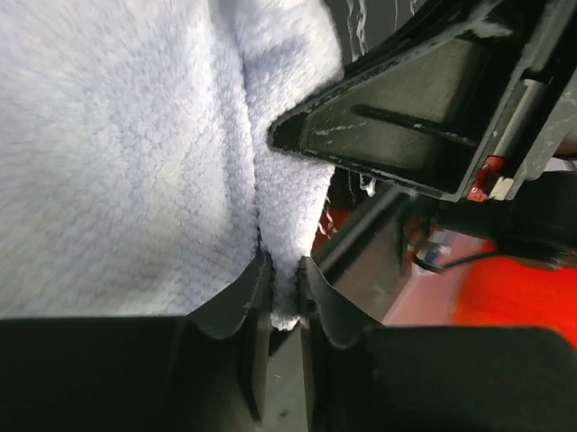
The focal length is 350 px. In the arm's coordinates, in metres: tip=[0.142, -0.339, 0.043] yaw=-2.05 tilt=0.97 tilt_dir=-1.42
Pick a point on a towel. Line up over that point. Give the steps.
Towel: pixel (135, 153)
Spot straight below the gripper: (285, 264)
Gap right in the image ≈ -0.041 m
Gap up in the image ≈ 0.048 m
Image right, in the arm's axes = (cos(yaw), sin(yaw)) = (cos(-2.05), sin(-2.05)) = (-0.461, -0.887)
Image up, in the arm's axes = (-sin(yaw), cos(yaw)) = (0.887, -0.461)
Move = gap right × image right + gap up × image up = -0.041 × (-0.461, -0.887) + 0.048 × (0.887, -0.461) = (0.061, 0.014) m
Target = tip + move = (0.142, -0.339) + (0.061, 0.014) = (0.203, -0.325) m
Distance to move = √(0.061² + 0.014²) = 0.063 m
Already lined up (within 0.02 m)? 0.063 ≥ 0.02, so no
